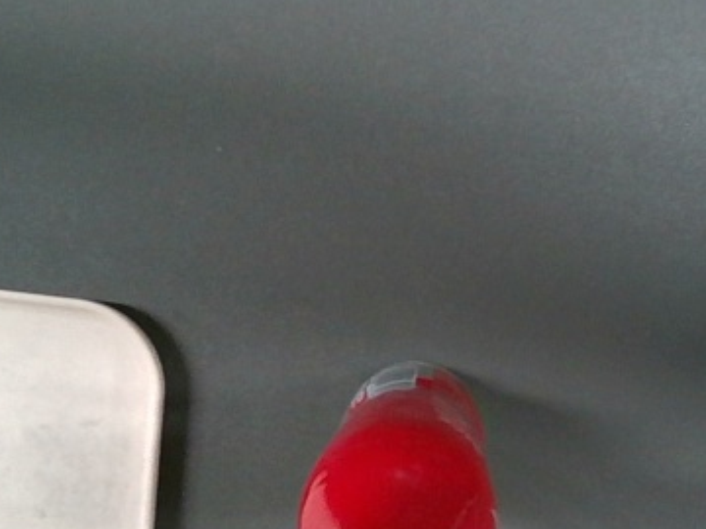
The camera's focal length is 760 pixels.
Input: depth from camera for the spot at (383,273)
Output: 291 mm.
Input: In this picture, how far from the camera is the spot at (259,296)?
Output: 295 mm.
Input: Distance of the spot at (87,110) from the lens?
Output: 301 mm.
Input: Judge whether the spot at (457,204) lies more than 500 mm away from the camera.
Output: No.
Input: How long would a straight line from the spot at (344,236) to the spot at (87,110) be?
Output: 108 mm.
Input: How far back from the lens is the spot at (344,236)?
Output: 292 mm.
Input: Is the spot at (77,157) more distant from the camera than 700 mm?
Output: No.
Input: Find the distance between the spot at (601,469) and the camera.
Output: 284 mm.
